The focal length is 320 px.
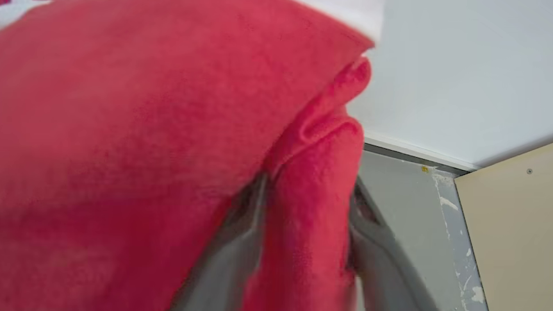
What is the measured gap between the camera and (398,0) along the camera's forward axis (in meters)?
0.365

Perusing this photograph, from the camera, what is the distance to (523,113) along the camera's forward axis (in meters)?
0.543

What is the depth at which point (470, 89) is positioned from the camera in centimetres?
49.0

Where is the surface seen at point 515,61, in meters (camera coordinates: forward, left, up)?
(0.439, -0.360, 0.143)

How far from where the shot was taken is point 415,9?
0.374 meters

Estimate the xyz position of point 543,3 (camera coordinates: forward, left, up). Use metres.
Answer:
(0.358, -0.332, 0.192)

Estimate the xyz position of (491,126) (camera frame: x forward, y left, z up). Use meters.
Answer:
(0.579, -0.424, 0.059)

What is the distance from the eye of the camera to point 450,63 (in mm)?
446

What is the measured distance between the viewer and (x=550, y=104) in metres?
0.514

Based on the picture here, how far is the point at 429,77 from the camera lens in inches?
18.47

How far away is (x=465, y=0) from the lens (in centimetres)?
36.3

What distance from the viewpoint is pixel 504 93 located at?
497mm
